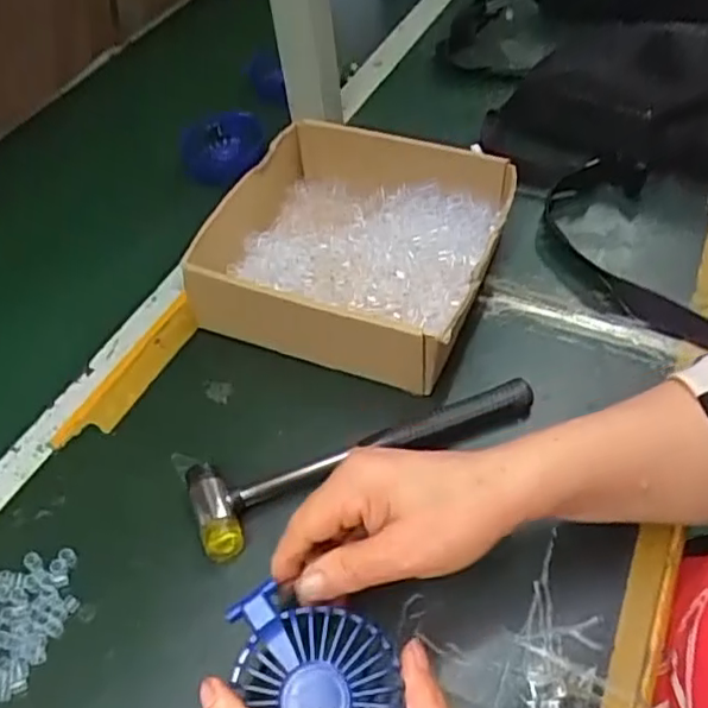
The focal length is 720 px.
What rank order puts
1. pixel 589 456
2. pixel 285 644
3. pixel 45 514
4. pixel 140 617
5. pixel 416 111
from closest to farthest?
pixel 285 644, pixel 589 456, pixel 140 617, pixel 45 514, pixel 416 111

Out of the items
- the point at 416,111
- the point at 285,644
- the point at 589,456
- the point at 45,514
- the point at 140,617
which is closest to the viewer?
the point at 285,644

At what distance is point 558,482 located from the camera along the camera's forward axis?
14.52 inches

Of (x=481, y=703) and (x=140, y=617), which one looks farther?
(x=140, y=617)

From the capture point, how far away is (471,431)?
19.18 inches

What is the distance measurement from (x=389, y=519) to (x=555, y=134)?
1.548 feet

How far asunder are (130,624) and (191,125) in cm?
45.8

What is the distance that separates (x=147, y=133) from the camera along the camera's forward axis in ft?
2.131

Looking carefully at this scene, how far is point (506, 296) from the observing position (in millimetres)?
571

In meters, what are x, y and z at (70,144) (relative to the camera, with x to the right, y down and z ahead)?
(-0.272, -0.201, 0.687)

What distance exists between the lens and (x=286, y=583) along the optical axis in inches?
14.85

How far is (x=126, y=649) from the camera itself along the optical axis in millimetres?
410

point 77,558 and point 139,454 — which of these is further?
point 139,454

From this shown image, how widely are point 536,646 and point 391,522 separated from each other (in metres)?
0.122

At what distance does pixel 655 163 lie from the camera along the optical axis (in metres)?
0.624

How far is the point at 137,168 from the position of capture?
686 millimetres

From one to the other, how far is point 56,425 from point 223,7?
31.1 centimetres

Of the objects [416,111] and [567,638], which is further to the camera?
[416,111]

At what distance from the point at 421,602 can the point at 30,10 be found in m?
0.690

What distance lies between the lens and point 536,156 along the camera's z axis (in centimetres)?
68.1

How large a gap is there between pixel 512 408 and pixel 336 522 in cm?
18.2

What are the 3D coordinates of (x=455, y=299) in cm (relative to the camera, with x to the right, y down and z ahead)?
(7.9, -4.2, 55.4)

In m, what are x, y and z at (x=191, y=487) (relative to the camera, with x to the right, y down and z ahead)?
(-0.101, 0.083, 0.447)
